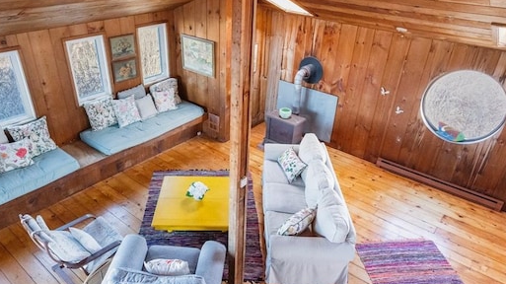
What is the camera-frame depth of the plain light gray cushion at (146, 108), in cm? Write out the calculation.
Edge pixels: (142, 97), (150, 117)
Actual span across the line of sight ≈ 32.4 cm
Span in pixels = √((150 − 142)² + (117 − 97)²) = 22 px
Focal length ≈ 360 px
Distance = focal length × actual span ÷ span in pixels = 360 × 32.4 ÷ 22 = 530.2 cm
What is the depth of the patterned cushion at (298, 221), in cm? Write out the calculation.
Edge pixels: (281, 235), (314, 208)
Actual span across the line of sight ≈ 37.8 cm
Span in pixels = √((314 − 281)² + (235 − 208)²) = 43 px
Distance = focal length × actual span ÷ span in pixels = 360 × 37.8 ÷ 43 = 316.5 cm
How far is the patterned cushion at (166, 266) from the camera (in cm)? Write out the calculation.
Edge pixels: (143, 266), (189, 268)
Actual span across the line of sight ≈ 34.0 cm
Span in pixels = √((189 − 143)² + (268 − 266)²) = 46 px
Distance = focal length × actual span ÷ span in pixels = 360 × 34.0 ÷ 46 = 266.1 cm
